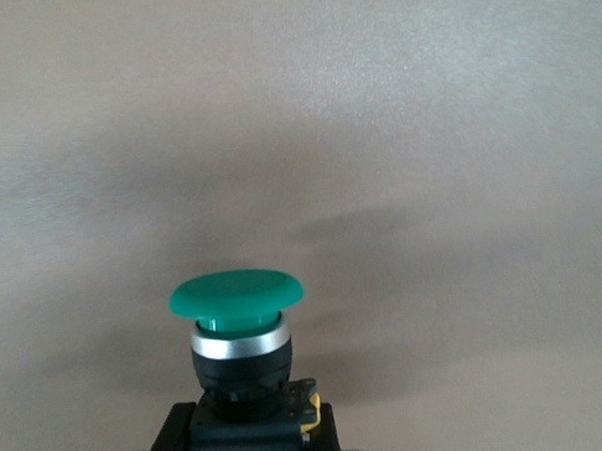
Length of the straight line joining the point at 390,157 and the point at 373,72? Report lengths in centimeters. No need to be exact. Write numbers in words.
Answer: Three centimetres
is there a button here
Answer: Yes
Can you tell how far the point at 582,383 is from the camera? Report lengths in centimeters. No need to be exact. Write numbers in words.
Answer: Twenty centimetres
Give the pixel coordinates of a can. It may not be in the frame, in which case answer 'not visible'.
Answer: not visible
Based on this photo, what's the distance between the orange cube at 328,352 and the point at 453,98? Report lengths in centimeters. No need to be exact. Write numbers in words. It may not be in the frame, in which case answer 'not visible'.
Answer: not visible
